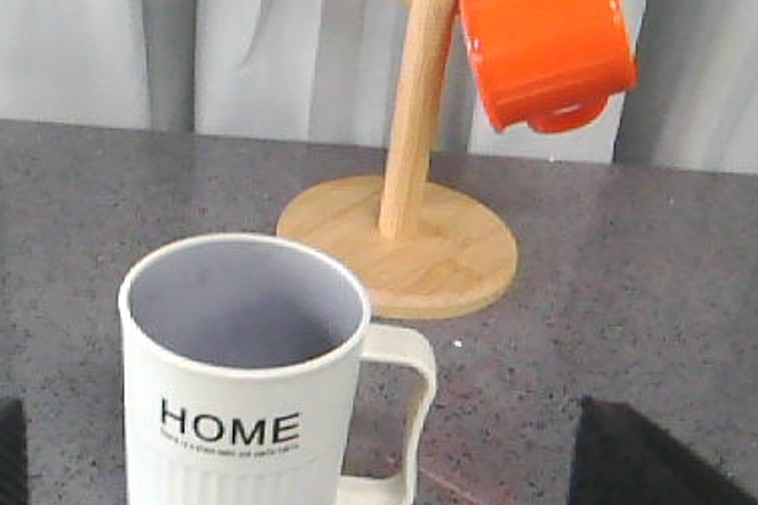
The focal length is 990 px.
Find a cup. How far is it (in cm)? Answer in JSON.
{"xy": [249, 331], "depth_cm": 37.7}
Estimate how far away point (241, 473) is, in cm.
31.5
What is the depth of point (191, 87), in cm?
66.4
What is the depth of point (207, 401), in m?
0.300
